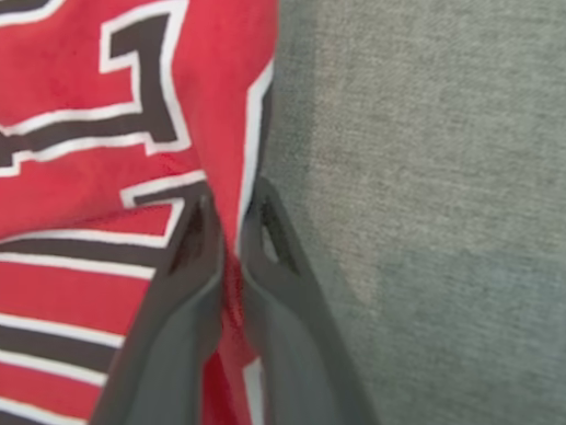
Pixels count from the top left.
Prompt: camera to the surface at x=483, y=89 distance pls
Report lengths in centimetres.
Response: 11.6 cm

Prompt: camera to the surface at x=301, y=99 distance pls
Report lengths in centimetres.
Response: 12.2 cm

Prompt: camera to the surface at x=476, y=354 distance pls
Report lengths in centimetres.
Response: 11.5 cm

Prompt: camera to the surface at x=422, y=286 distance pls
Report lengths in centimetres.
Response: 11.7 cm

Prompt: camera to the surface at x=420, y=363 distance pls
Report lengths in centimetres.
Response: 11.7 cm

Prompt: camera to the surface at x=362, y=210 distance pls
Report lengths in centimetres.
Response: 11.9 cm

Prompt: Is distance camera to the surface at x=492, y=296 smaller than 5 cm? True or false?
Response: False

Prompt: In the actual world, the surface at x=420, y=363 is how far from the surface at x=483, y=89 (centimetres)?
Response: 5.8 cm

